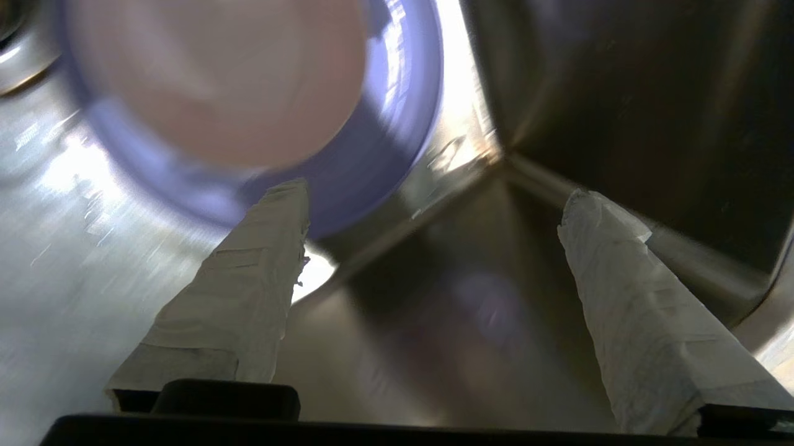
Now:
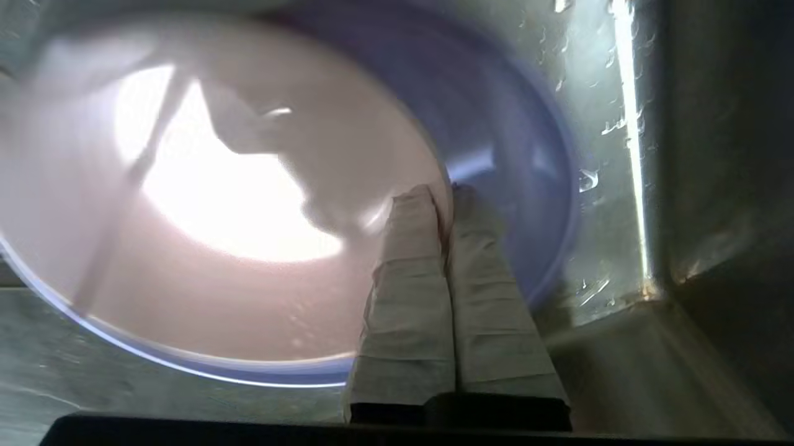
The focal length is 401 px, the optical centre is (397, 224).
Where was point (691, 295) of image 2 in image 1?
[507, 140]
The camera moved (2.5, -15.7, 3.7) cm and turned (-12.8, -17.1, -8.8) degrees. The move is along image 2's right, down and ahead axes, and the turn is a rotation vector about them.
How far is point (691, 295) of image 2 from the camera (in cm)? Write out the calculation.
Same point in image 1: (507, 140)
Lens distortion: small
With the camera's turn undone = (507, 140) rotated by (12.8, 17.1, 8.8) degrees = (691, 52)
Disparity in y = 52 - 295 = -243 px
Pixels from centre = 52 - 224 = -172 px
Depth = (focal length * move down - pixels from centre * move ahead) / disparity = (401 * (-15.7) - (-172) * 3.7) / (-243) = (-6295.7 - (-636.4)) / (-243) = -5659.3 / (-243) = 23.3 cm
